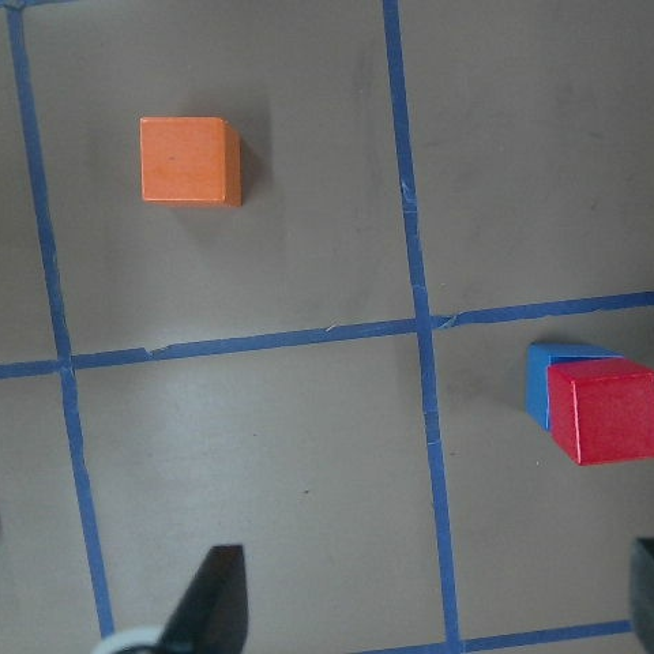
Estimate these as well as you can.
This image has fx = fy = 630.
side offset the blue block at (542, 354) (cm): right by 8.7
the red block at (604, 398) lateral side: right
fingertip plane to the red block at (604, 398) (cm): 18.5
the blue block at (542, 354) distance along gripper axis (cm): 24.7
